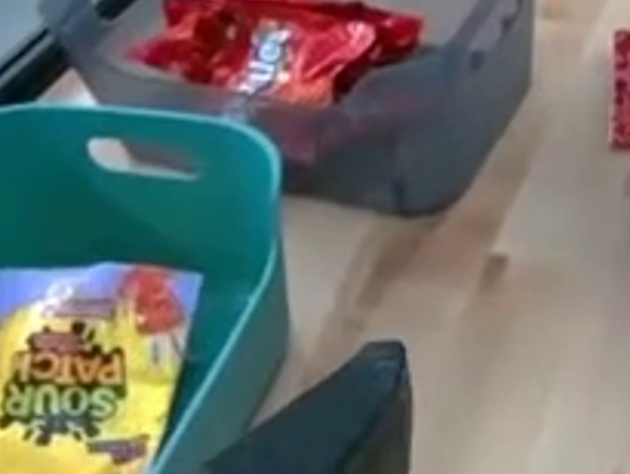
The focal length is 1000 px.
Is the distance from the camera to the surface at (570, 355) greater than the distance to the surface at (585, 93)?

No

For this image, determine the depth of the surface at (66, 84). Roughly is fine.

548 millimetres

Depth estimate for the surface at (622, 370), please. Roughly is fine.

337 millimetres

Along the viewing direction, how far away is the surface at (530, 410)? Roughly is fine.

335 millimetres

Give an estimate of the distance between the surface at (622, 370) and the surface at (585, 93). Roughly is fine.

168 millimetres

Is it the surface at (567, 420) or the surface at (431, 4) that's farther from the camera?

The surface at (431, 4)

